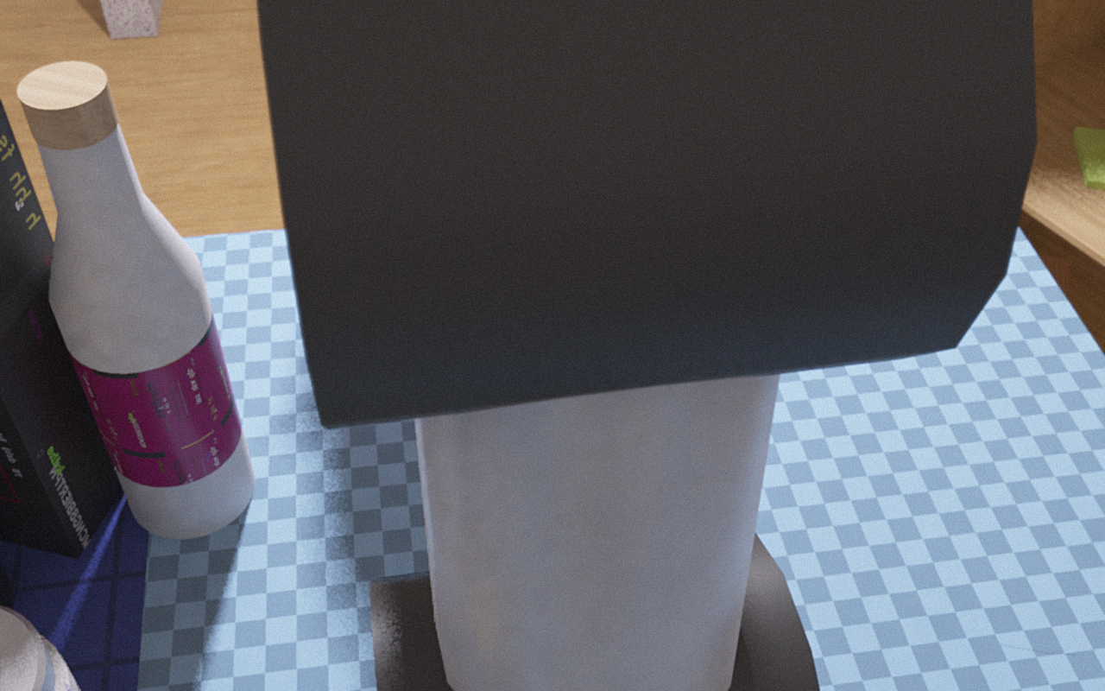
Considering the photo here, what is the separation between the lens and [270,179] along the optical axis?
2028mm

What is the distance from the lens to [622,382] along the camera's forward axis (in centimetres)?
20.5

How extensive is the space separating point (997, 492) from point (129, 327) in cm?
41.5

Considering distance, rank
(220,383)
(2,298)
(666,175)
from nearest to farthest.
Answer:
(666,175) → (2,298) → (220,383)

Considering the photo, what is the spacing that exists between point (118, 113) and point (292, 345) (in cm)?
169.9

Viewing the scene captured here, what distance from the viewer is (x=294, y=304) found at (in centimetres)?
66.8

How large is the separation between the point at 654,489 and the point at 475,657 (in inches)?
3.12

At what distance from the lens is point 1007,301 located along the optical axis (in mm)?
683

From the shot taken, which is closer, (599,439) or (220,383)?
(599,439)

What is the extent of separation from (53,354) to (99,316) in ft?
0.182

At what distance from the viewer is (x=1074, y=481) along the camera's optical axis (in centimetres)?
59.1

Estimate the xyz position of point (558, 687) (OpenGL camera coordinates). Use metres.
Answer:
(0.001, -0.079, -0.271)

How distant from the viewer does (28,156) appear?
2.058 meters

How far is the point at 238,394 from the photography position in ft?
2.033

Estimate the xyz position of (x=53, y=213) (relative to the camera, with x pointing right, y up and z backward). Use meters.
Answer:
(-0.831, 0.219, -1.951)

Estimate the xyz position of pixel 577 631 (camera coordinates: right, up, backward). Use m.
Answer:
(0.005, -0.063, -0.258)

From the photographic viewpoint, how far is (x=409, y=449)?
59.6cm

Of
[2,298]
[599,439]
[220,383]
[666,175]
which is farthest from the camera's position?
[220,383]

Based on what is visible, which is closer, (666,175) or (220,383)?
(666,175)

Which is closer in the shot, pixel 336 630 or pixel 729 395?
pixel 729 395

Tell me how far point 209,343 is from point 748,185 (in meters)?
0.363

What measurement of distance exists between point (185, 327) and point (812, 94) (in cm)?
35.3

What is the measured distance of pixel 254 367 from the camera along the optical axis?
0.633m
